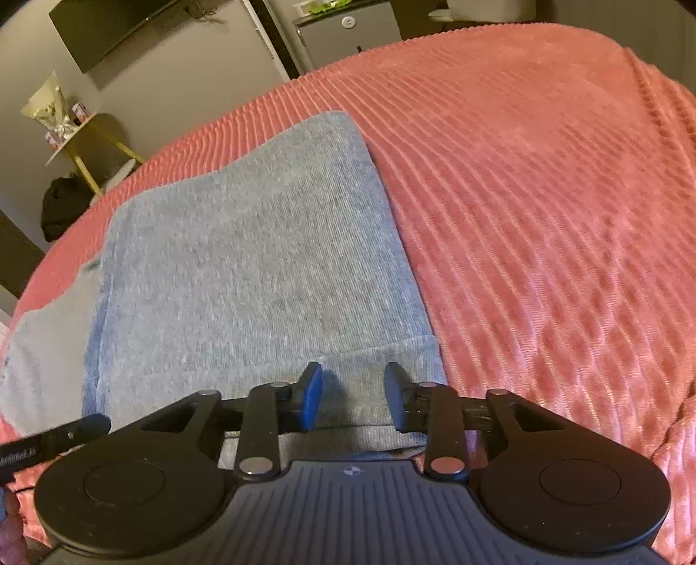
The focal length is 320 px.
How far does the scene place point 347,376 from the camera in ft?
0.435

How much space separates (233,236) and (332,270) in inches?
3.39

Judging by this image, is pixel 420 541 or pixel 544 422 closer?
pixel 420 541

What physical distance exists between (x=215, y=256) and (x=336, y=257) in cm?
9.4

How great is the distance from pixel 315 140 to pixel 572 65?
0.319m

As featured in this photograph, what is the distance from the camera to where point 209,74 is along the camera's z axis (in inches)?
56.33

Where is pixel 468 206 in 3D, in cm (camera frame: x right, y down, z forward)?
(6.6, -5.3, 17.9)

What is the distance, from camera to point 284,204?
21.0cm

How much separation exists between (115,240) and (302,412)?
0.853 ft

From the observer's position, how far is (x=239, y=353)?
0.165 metres

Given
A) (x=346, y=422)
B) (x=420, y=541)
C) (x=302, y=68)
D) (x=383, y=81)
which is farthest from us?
(x=302, y=68)

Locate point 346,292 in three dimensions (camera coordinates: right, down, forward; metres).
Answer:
(-0.005, -0.002, 0.165)

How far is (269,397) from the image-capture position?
0.090 meters

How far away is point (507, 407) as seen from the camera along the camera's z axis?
0.258ft

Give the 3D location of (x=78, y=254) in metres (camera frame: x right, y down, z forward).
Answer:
(-0.436, -0.067, 0.369)

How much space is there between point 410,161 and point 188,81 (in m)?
1.981

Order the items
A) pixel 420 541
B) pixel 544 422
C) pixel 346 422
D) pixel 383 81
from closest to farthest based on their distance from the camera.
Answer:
pixel 420 541 < pixel 544 422 < pixel 346 422 < pixel 383 81

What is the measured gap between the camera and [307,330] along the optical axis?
6.40 inches

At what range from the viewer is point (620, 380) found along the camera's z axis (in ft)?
0.364

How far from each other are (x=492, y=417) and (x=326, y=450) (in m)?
0.071

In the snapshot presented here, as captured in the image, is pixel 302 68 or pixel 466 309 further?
pixel 302 68

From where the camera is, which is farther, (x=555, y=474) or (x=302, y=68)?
(x=302, y=68)

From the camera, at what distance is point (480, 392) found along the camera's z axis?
13.5 cm
